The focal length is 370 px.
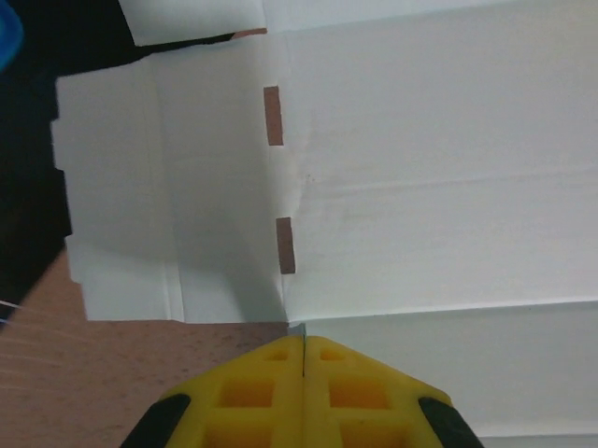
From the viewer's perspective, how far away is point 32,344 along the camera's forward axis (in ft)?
1.129

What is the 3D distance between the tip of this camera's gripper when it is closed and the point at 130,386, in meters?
0.231

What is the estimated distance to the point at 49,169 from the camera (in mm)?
364

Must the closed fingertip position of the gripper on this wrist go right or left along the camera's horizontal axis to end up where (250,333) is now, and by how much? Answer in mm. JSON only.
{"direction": "left", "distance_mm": 33}

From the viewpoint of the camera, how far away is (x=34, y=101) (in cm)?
33.6

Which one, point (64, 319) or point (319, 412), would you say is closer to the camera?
point (319, 412)

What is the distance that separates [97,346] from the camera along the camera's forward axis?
0.302 meters

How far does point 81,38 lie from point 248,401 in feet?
1.307

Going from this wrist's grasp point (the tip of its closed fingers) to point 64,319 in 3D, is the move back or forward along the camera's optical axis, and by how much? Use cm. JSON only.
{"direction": "forward", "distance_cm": 24.7}

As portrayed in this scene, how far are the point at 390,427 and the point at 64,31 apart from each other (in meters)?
0.418

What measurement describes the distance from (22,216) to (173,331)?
8.77 inches

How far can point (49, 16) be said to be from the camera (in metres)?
0.323

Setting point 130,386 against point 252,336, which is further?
point 130,386

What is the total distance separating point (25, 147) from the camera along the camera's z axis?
1.127 feet

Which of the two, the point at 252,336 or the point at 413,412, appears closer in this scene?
the point at 413,412

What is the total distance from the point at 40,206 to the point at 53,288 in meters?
0.086

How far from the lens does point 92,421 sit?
267 mm

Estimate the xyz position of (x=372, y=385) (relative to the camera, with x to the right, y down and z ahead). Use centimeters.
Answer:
(1.4, 3.1, 7.0)

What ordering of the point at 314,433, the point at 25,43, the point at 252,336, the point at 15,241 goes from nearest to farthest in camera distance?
1. the point at 314,433
2. the point at 252,336
3. the point at 25,43
4. the point at 15,241

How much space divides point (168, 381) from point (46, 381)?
0.141 metres

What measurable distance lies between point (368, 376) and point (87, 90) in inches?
5.35

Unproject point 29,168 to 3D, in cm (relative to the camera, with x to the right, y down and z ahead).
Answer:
(-26.4, -5.4, 35.2)

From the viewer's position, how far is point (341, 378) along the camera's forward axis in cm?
7.1

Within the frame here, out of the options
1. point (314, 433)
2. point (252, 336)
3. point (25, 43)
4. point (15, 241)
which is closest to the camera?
point (314, 433)

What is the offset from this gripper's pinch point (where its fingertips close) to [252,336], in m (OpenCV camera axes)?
(-0.032, 0.040, 0.147)

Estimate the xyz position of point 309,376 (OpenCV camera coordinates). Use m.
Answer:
(0.002, 0.030, 0.070)

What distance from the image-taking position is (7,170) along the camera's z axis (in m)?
0.341
